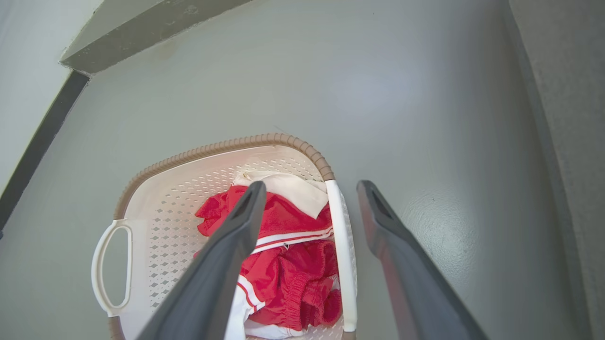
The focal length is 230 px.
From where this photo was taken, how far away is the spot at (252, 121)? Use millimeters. 424 millimeters.
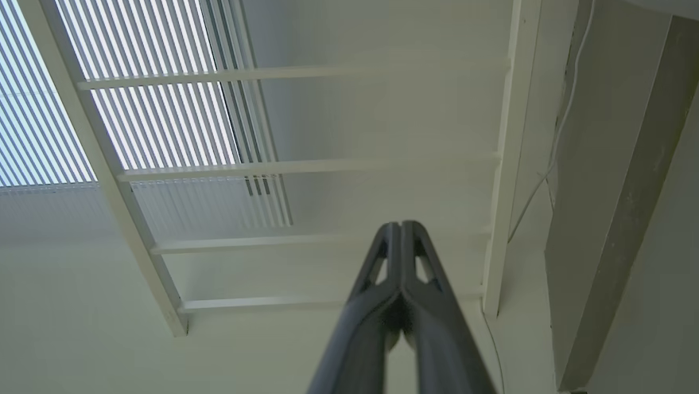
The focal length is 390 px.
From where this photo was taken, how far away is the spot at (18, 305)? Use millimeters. 1127 millimeters.
